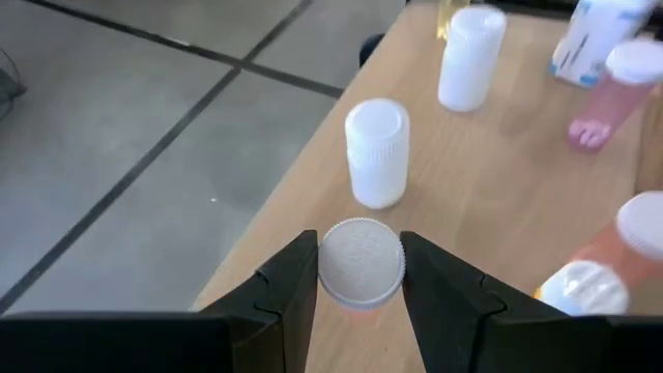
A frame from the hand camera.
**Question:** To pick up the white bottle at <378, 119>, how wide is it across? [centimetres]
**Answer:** 3.1 cm

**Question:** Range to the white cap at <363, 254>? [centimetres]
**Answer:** 10.0 cm

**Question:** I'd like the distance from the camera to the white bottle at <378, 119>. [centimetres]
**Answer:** 16.4 cm

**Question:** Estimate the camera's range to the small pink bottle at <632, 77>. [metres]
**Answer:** 0.162 m

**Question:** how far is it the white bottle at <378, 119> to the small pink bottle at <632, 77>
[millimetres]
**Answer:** 125 mm

